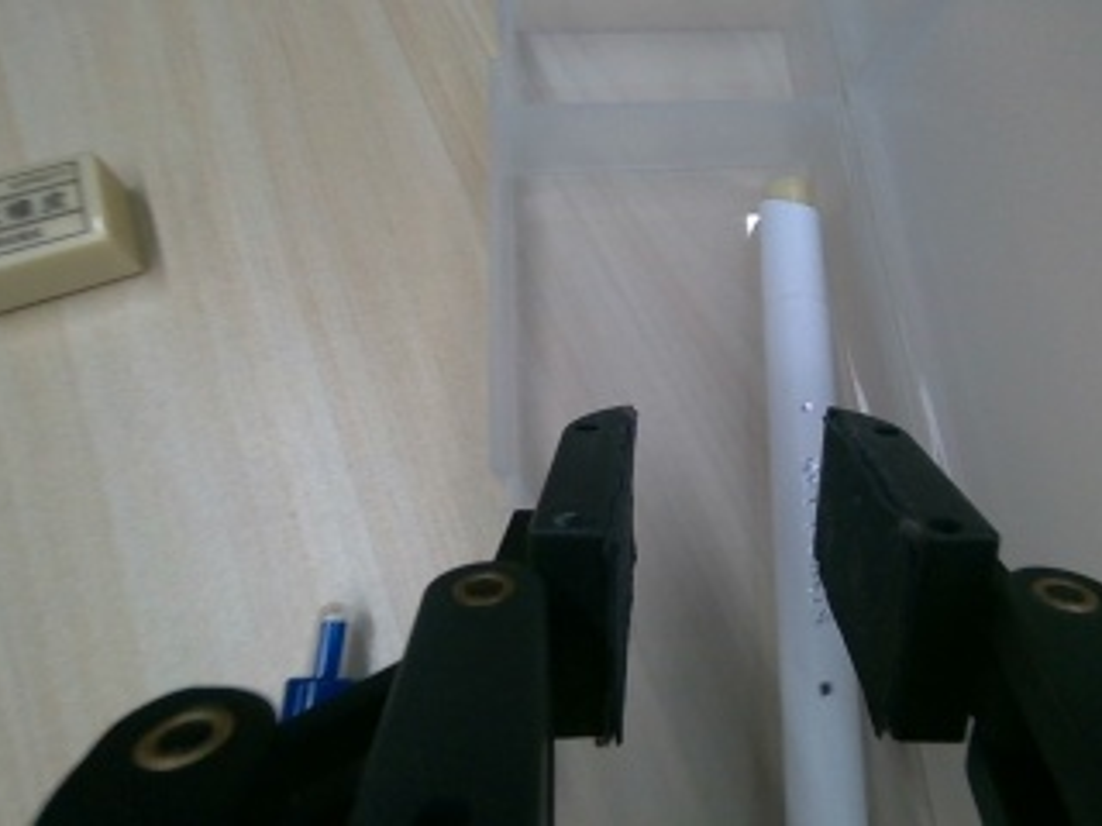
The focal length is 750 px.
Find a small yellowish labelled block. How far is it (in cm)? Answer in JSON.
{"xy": [32, 235], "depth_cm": 13.7}
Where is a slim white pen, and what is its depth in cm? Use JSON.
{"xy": [824, 776], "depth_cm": 9.6}
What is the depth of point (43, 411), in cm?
13.8
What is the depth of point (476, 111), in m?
0.17
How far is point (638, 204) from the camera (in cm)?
16.3
